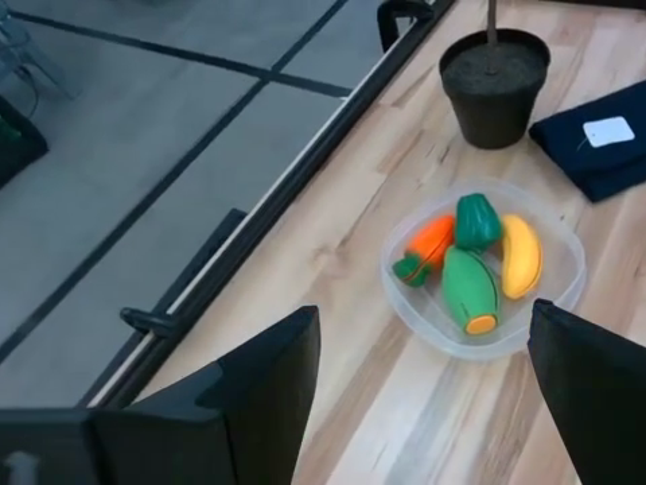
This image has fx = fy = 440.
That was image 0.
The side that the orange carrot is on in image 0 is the right.
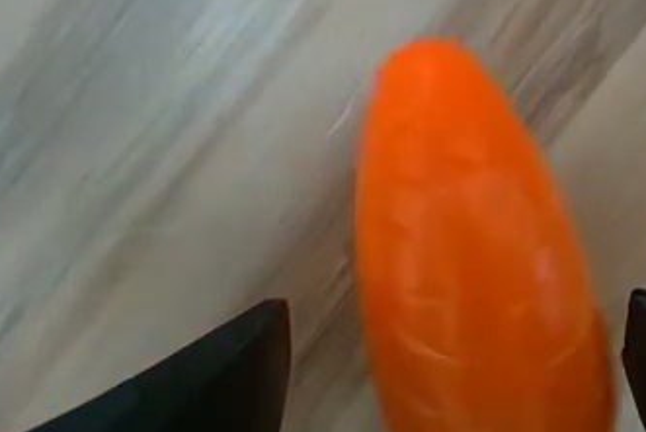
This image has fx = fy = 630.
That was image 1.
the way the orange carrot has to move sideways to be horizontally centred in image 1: left.
